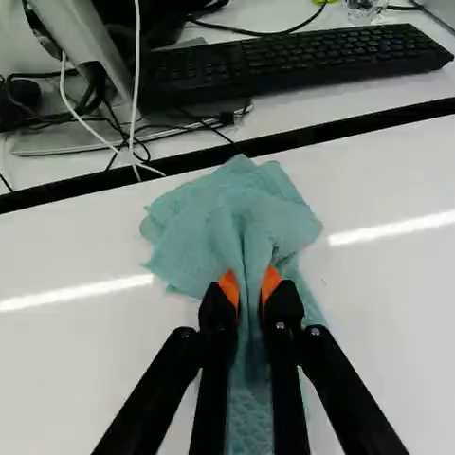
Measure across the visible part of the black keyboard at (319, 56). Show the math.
Real size: about 43.0 cm
Edges: (140, 83), (435, 40)
Apparent size = sqrt((435 - 140)^2 + (83 - 40)^2) = 298 px
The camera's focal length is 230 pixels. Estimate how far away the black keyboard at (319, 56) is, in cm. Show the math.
Distance = focal length * real size / apparent size = 230 * 43.0 / 298 = 33.2 cm
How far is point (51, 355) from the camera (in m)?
0.206
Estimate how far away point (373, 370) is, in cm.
18.5
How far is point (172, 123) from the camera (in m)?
0.304
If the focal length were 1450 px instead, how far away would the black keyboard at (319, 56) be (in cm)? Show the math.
Distance = focal length * real size / apparent size = 1450 * 43.0 / 298 = 209.2 cm
